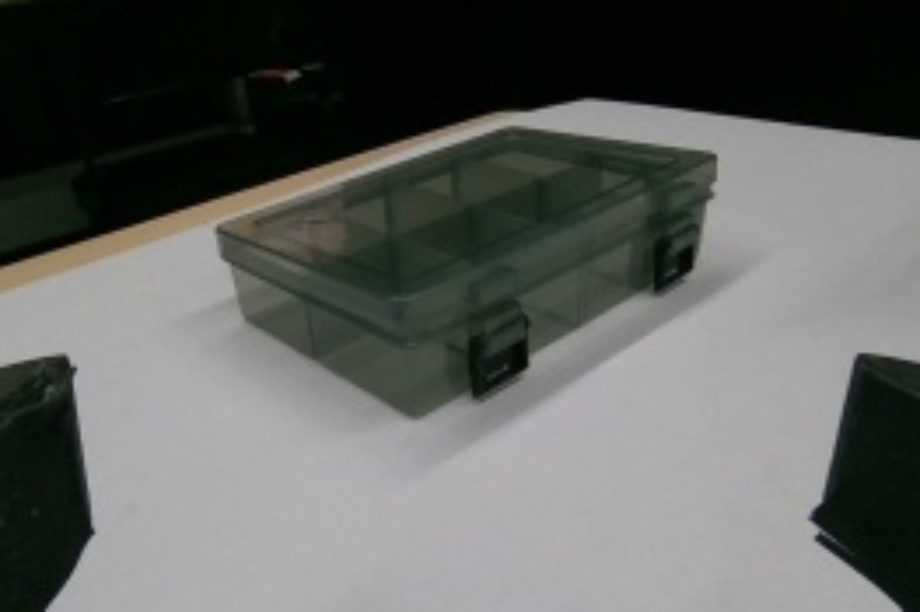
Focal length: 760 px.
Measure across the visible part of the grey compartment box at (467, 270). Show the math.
Real size ≈ 21.1 cm
Edge pixels: (278, 335), (712, 187)
Apparent size = √((712 - 278)² + (335 - 187)²) = 459 px
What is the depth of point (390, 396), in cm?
28.7
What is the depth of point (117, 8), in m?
1.021
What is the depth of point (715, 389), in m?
0.282
